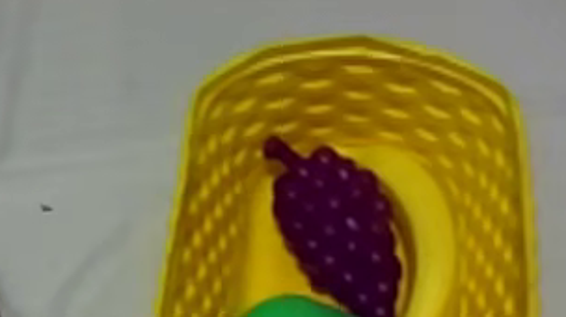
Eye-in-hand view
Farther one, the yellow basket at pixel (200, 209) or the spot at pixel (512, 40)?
spot at pixel (512, 40)
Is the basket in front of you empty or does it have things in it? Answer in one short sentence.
The basket has things in it.
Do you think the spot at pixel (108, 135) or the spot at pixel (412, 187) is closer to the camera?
spot at pixel (412, 187)
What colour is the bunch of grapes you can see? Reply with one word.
Purple
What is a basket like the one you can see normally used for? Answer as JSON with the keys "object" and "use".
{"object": "basket", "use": "holding and carrying items"}
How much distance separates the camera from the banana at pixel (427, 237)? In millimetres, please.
416
